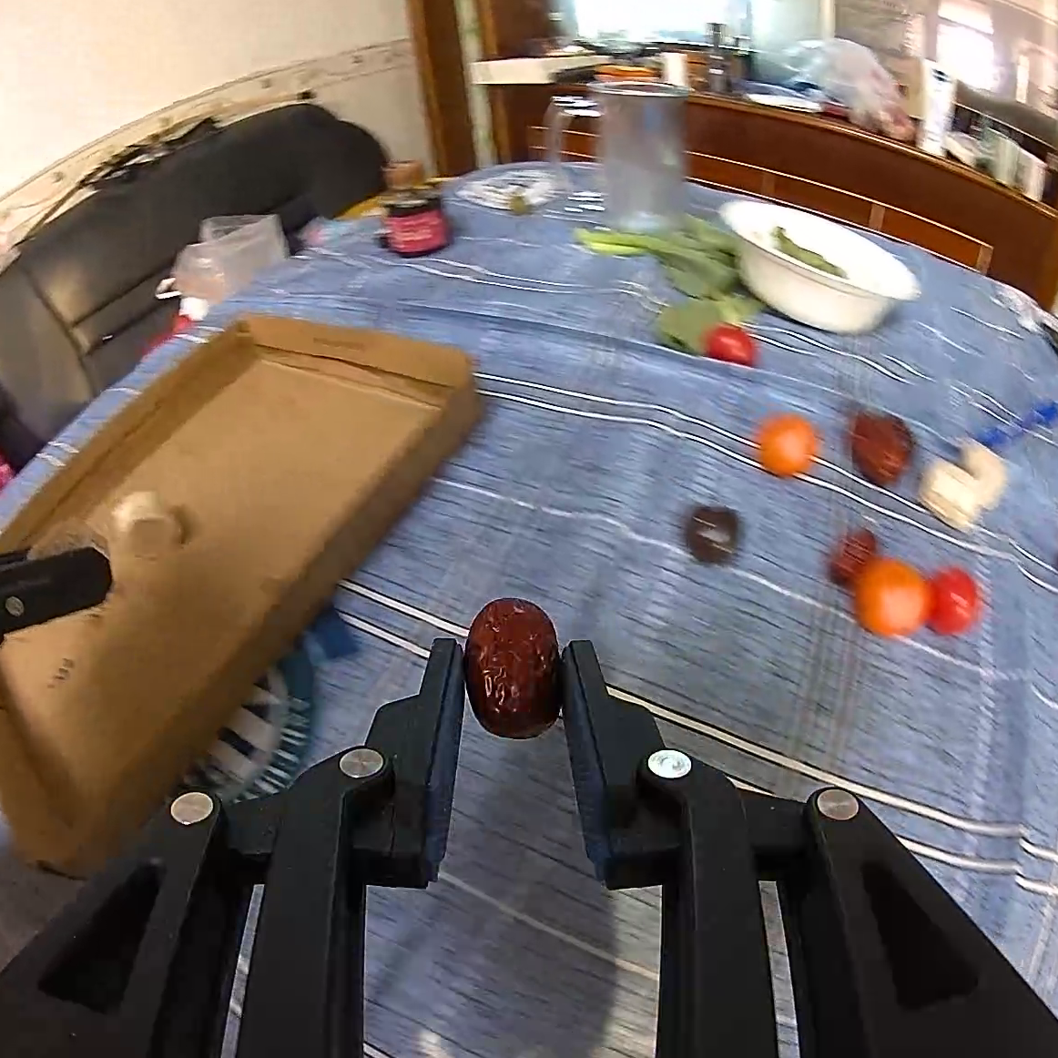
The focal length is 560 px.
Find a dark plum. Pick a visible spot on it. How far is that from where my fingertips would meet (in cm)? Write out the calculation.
Where the fingertips would meet: pixel (509, 663), depth ≈ 12.9 cm
Dark plum: pixel (712, 534), depth ≈ 21.6 cm
Ahead = object depth - fingertip depth = 21.6 - 12.9 = 8.7 cm
Right of the fingertips ≈ 8.3 cm
Down from the fingertips ≈ -2.7 cm
Straight-line distance = √(ahead² + right² + down²) = √(8.7² + 8.3² + (-2.7)²) = 12.3 cm
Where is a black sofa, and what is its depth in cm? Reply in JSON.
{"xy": [150, 192], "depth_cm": 87.3}
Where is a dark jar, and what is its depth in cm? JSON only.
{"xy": [414, 224], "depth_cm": 44.8}
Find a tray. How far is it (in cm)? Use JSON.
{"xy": [223, 465], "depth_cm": 29.8}
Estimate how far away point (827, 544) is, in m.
0.224
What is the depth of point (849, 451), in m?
0.260
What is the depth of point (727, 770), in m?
0.168
